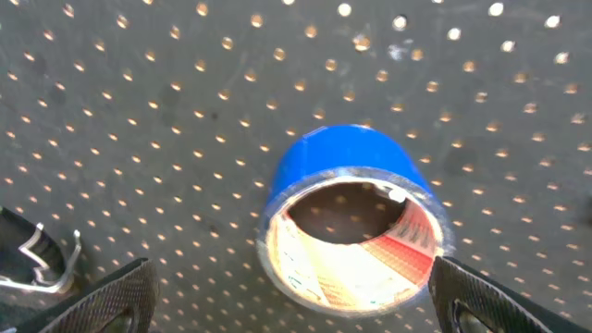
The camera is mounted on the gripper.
Question: If the pegboard at x=163, y=92 were slid sideways to the farther side edge of the photo, which edge would it reach, left or right?
Answer: Right.

Question: To tow the pegboard at x=163, y=92 toward the nearer side edge of the picture, do you pull it right?
Answer: No.

